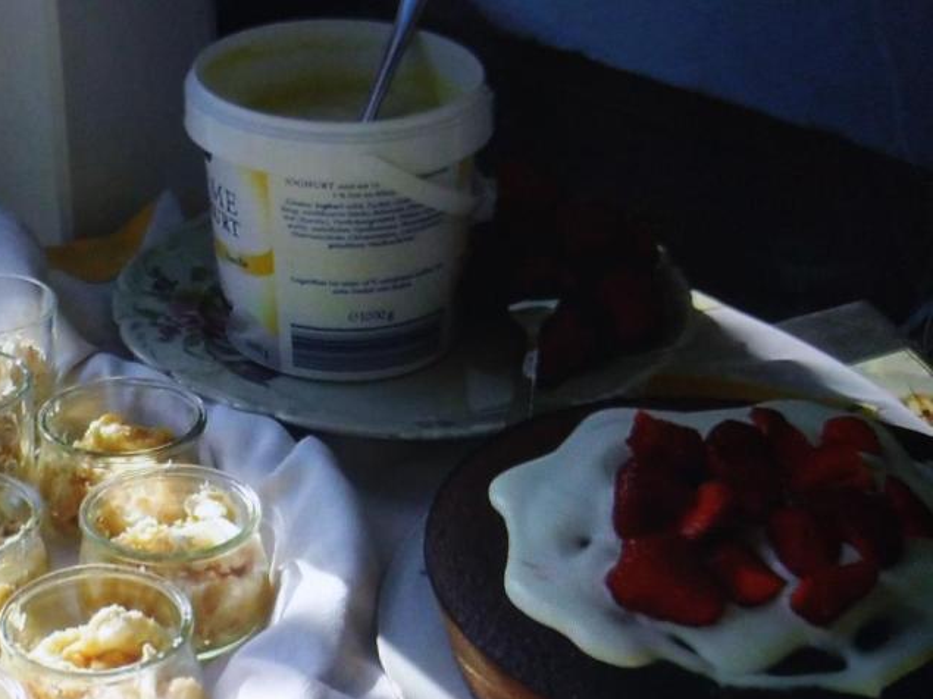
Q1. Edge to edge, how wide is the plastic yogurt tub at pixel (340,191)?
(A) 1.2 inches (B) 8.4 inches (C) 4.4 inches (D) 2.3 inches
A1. C

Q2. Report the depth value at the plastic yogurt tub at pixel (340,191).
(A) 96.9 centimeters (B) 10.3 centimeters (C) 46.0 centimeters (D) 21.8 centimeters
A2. A

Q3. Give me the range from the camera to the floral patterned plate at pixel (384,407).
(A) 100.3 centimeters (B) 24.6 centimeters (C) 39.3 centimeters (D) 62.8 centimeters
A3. A

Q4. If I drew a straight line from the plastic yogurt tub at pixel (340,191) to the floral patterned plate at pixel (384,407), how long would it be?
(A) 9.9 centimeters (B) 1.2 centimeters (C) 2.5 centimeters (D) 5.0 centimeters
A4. A

